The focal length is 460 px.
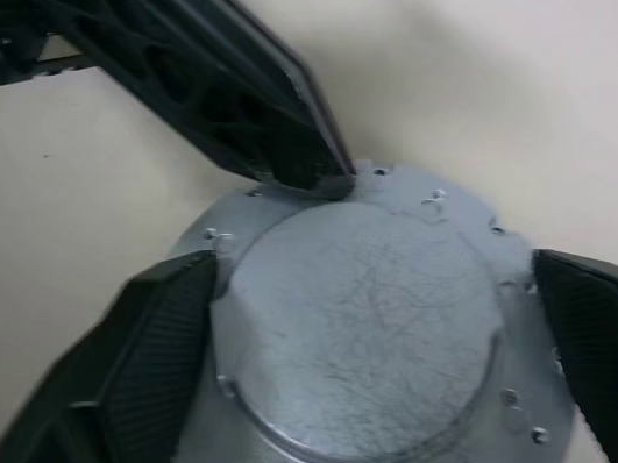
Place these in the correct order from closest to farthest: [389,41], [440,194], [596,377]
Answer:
[596,377], [440,194], [389,41]

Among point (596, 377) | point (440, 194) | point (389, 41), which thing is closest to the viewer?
point (596, 377)

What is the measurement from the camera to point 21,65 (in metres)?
0.098

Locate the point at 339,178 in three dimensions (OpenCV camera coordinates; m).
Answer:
(0.007, -0.012, 0.101)

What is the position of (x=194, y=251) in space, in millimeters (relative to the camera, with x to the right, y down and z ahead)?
(-25, 4, 100)

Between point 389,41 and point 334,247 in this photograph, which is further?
point 389,41

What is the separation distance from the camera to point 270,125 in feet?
0.308

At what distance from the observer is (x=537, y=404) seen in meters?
0.082

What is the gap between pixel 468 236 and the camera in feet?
0.330

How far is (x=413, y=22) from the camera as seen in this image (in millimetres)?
176

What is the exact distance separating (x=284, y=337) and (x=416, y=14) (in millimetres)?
148

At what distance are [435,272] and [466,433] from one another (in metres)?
0.030

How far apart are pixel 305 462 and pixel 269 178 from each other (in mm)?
58

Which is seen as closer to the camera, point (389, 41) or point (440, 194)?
point (440, 194)

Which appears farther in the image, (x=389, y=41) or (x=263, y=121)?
(x=389, y=41)

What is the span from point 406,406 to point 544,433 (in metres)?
0.025

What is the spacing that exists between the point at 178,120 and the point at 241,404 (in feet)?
0.187

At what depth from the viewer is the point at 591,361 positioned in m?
0.076

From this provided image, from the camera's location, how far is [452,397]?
79 millimetres

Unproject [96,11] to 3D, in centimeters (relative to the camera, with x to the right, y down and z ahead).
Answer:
(-3.9, -4.1, 8.4)

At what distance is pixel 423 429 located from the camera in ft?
0.252

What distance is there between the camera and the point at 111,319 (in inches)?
2.69
